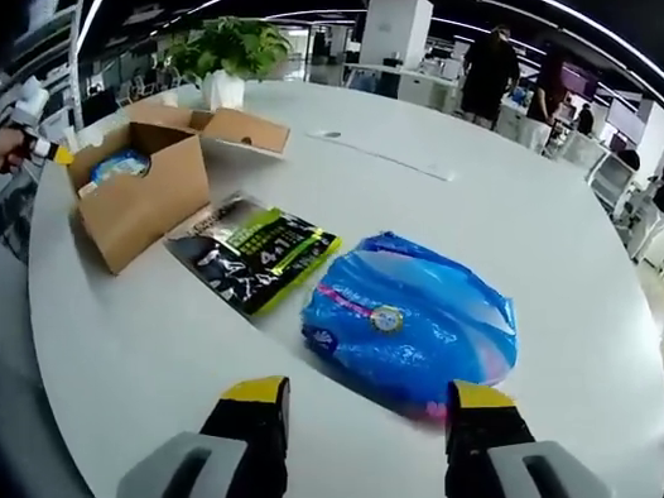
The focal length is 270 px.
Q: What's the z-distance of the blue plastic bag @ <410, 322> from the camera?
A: Approx. 146 mm
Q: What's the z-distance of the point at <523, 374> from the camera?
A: Approx. 159 mm
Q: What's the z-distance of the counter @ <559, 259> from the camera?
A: Approx. 269 mm
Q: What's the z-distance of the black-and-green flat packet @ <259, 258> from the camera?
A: Approx. 243 mm
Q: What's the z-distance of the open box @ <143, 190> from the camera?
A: Approx. 220 mm
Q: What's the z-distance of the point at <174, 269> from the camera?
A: Approx. 230 mm
